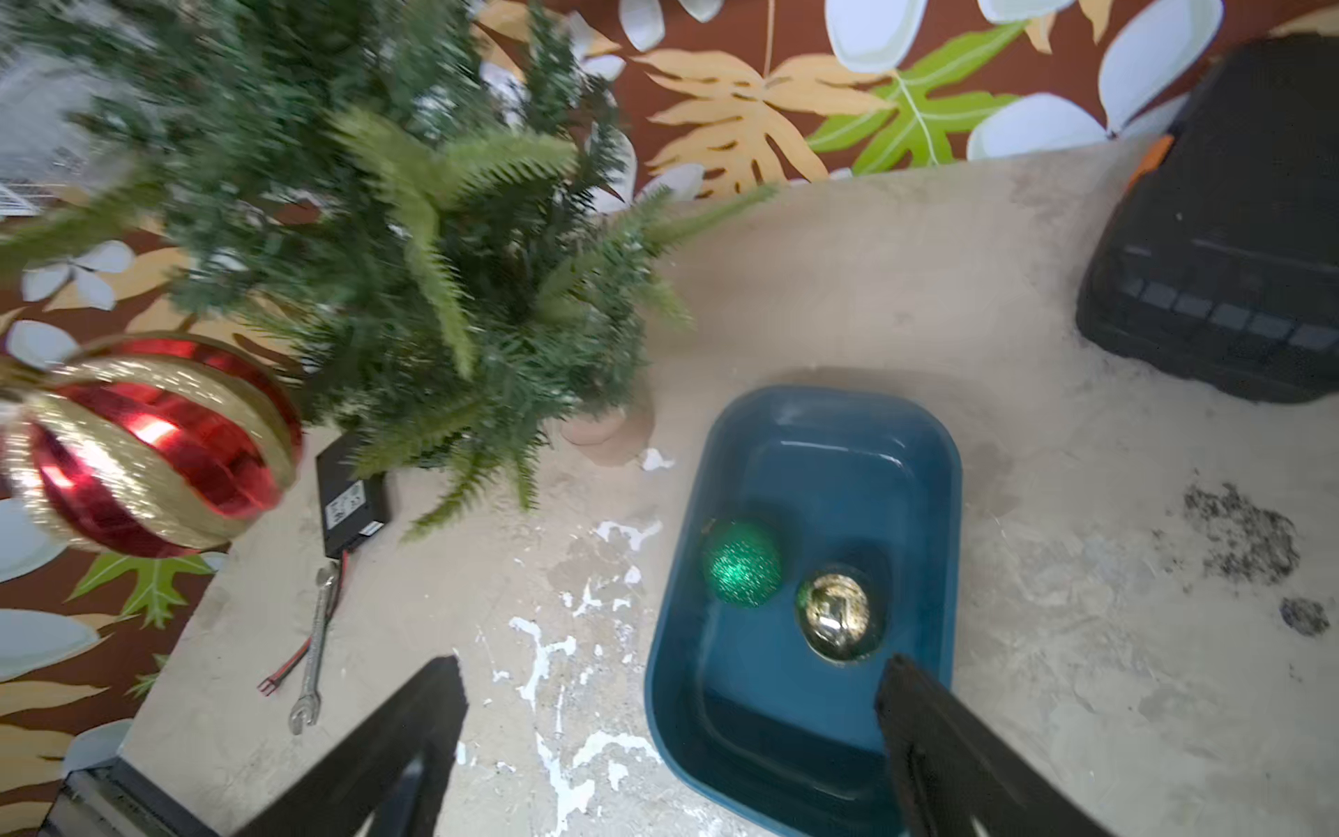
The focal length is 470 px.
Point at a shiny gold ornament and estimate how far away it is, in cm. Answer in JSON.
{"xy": [842, 615], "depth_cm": 28.7}
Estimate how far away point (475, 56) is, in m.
0.19
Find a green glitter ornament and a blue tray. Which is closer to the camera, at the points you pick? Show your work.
Green glitter ornament: at (744, 563), depth ≈ 31.4 cm
Blue tray: at (835, 448), depth ≈ 37.8 cm
Compare the depths: 31.4 < 37.8
Closer to the camera: green glitter ornament
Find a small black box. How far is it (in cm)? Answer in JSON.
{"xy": [350, 493], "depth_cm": 52.9}
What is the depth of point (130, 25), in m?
0.18
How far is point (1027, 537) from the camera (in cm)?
31.3
